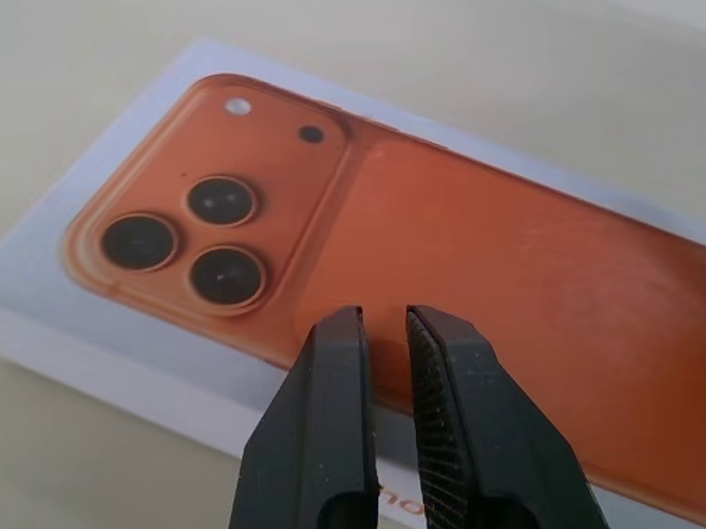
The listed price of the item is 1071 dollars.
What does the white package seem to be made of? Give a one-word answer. Cardboard
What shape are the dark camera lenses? Round, like circles
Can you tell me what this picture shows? A pair of dark gripper jaws is held over a white phone box with a picture of an orange, three-lens smartphone on it, resting on a pale surface.
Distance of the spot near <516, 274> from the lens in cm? 12.3 cm
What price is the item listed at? 1071 dollars
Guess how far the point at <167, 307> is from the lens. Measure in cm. 10.3 cm
